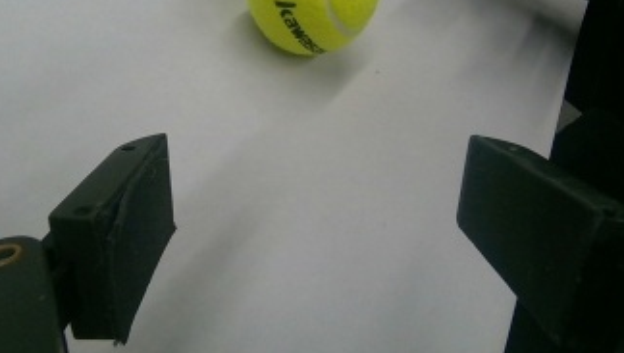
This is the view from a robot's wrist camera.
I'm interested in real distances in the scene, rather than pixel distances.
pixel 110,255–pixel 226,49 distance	162 mm.
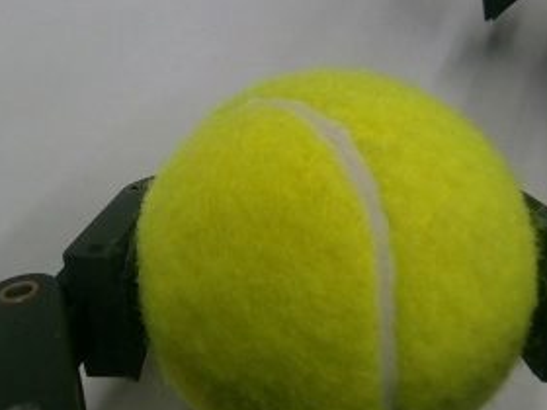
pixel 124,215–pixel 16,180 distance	64 mm.
